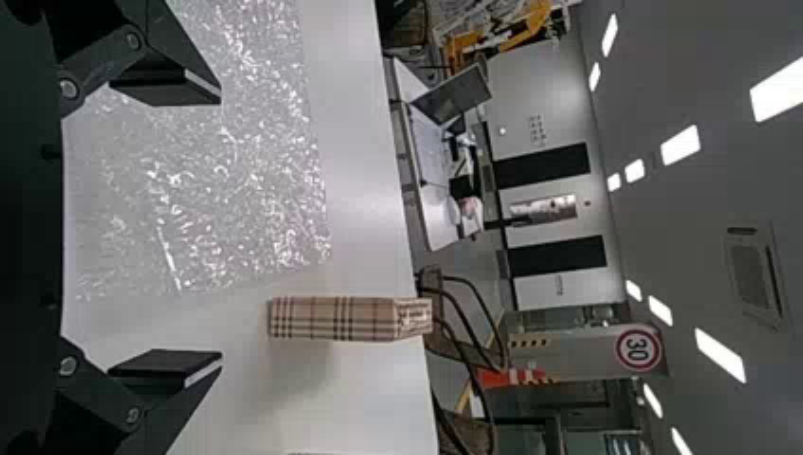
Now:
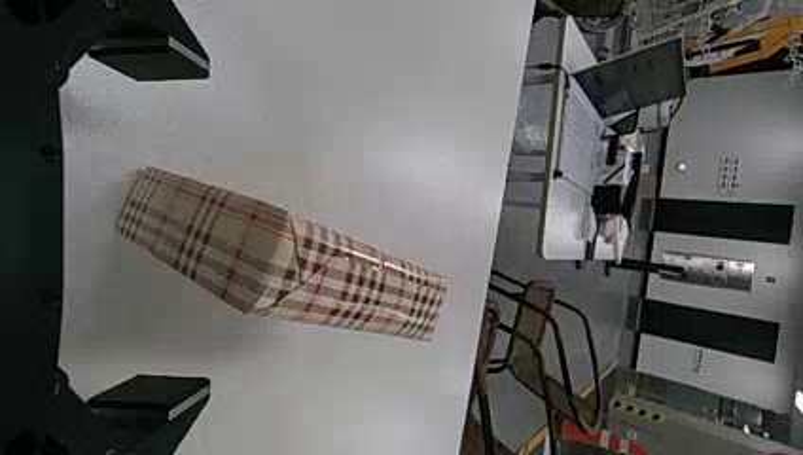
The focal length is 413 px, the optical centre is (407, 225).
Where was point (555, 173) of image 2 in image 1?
[421, 182]
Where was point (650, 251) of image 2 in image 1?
[500, 208]
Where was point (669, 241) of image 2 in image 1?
[511, 195]
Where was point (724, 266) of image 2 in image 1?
[555, 203]
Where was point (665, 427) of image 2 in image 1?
[552, 347]
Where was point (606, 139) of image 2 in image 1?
[447, 141]
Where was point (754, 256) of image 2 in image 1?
[572, 188]
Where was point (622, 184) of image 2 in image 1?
[468, 173]
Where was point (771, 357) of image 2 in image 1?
[604, 261]
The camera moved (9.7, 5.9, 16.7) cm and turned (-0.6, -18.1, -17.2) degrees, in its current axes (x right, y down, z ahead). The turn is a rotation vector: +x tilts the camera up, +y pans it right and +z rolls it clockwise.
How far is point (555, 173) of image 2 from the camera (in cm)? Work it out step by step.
Match in image 1: (421, 182)
Lens distortion: small
Without the rotation = (421, 182) rotated by (0.6, 18.1, 17.2) degrees = (570, 202)
Disparity in y = 202 - 173 = 29 px
Pixels from centre = 202 - 225 = -23 px
Depth = (focal length * move down - pixels from centre * move ahead) / disparity = (413 * 5.9 - (-23) * 16.7) / 29 = (2436.7 - (-384.1)) / 29 = 2820.8 / 29 = 97.3 cm
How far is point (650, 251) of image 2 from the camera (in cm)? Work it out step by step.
Match in image 1: (500, 208)
Lens distortion: small
Without the rotation = (500, 208) rotated by (0.6, 18.1, 17.2) degrees = (653, 255)
Disparity in y = 255 - 251 = 4 px, too small to triangulate
Depth ≈ 892.2 cm
